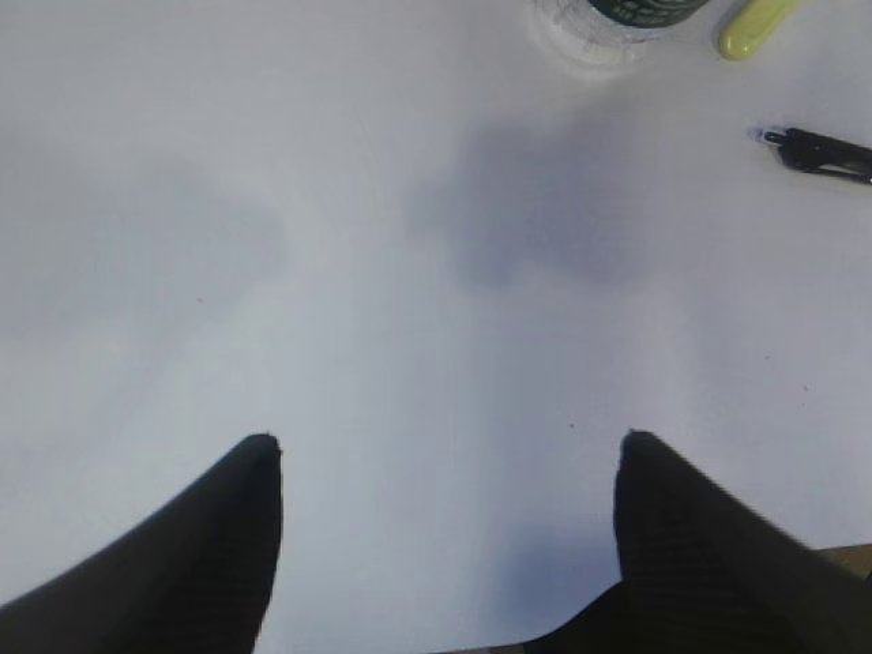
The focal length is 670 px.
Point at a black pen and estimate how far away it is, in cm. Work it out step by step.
Pixel: (818, 151)
Edges: (811, 173), (821, 133)
Size in pixels = √((821 − 811)² + (173 − 133)²) = 41 px
Actual size ≈ 1.7 cm
Depth = focal length × actual size / size in pixels = 670 × 1.7 / 41 = 27.8 cm
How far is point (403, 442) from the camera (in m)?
0.272
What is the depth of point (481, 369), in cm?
27.5
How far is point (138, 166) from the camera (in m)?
0.258
